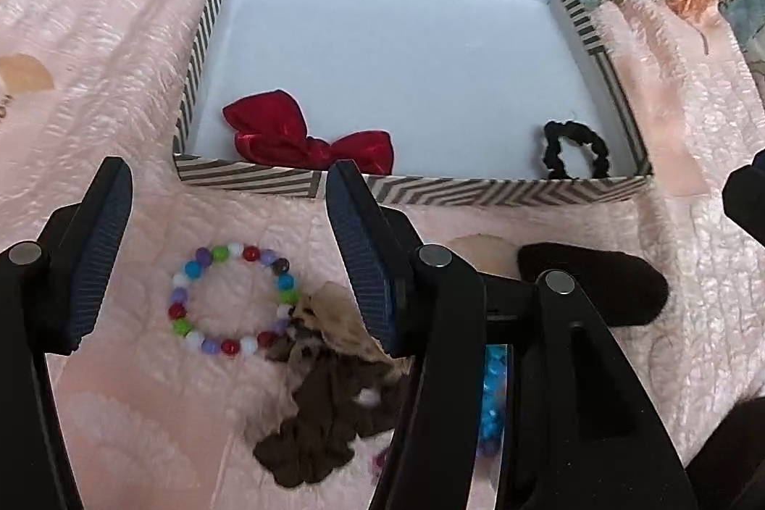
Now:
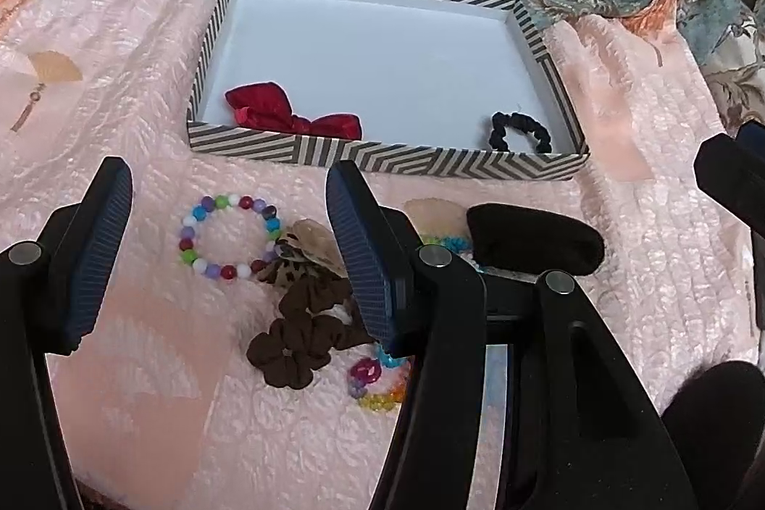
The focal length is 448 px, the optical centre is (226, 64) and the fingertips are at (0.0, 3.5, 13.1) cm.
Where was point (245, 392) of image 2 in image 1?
[251, 485]
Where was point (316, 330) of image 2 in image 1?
[337, 422]
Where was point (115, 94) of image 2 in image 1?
[90, 110]
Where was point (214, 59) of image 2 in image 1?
[209, 61]
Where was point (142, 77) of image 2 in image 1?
[121, 88]
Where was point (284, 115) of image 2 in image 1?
[297, 138]
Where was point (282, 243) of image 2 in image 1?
[297, 322]
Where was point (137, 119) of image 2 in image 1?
[113, 146]
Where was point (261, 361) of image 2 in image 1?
[271, 463]
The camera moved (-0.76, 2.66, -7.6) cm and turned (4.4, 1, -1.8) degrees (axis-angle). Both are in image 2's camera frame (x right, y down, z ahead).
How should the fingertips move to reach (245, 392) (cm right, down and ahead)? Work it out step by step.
Same point in image 1: (251, 485)
Lens distortion: too large to triangulate
Estimated depth ≈ 20.1 cm
Right of the camera ≈ 1.0 cm
Down from the camera ≈ 18.4 cm
Offset = (right, down, depth) − fingertips = (1.0, 18.4, 20.1) − (0.0, 3.5, 13.1) = (1.0, 14.9, 7.0) cm
Between the fingers? no
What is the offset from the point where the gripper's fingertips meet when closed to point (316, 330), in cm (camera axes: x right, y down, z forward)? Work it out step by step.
Same point in image 1: (337, 422)
Lens distortion: too large to triangulate
Estimated depth ≈ 21.5 cm
Right of the camera ≈ 5.0 cm
Down from the camera ≈ 14.9 cm
Offset = (right, down, depth) − fingertips = (5.0, 14.9, 21.5) − (0.0, 3.5, 13.1) = (5.0, 11.4, 8.4) cm
Between the fingers? no
